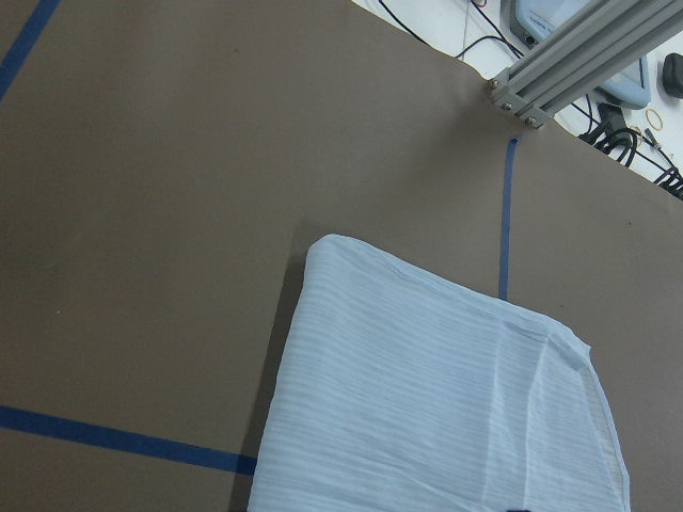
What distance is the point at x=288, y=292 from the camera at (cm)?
34.0 centimetres.
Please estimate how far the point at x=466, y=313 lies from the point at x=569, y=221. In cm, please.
18.5 centimetres.
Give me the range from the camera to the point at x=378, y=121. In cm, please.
42.6 centimetres.
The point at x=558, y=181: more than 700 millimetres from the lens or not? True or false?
False.
